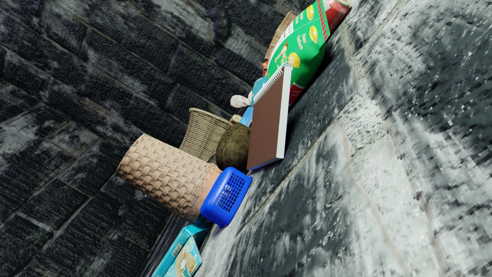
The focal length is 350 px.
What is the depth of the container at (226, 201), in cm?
73.1
